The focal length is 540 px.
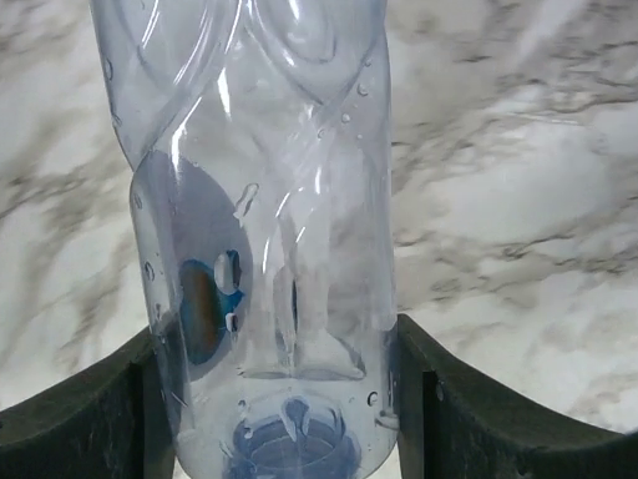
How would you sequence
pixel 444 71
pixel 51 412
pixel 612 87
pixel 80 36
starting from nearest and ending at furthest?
pixel 51 412
pixel 612 87
pixel 444 71
pixel 80 36

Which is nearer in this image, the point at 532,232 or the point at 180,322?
the point at 180,322

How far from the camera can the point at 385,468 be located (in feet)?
0.982

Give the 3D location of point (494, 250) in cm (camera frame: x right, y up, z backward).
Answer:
(8.5, -0.5, -26.5)

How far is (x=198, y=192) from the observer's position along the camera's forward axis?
0.094 m

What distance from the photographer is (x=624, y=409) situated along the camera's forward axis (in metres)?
0.250

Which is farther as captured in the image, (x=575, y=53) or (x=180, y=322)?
(x=575, y=53)

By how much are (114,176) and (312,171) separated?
284 millimetres

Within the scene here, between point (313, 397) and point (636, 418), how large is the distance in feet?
0.701

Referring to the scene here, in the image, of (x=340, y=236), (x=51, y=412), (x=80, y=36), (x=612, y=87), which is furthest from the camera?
(x=80, y=36)

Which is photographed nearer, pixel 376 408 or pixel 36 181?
pixel 376 408

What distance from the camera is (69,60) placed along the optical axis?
35.0 centimetres

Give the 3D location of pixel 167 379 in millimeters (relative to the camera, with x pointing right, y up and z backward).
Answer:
(-32, -30, -113)

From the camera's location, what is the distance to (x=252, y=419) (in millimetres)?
102

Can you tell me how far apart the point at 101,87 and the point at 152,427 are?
291 millimetres

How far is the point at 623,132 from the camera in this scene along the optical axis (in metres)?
0.238

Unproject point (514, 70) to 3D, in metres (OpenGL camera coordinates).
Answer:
(0.090, 0.078, -0.252)

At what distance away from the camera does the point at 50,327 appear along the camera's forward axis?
15.17 inches

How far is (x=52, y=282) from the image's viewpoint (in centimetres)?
37.9

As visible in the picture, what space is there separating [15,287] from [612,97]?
39.9 cm

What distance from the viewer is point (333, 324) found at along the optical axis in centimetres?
10.4

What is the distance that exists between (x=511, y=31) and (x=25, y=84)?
12.28 inches

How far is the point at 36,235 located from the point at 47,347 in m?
0.083
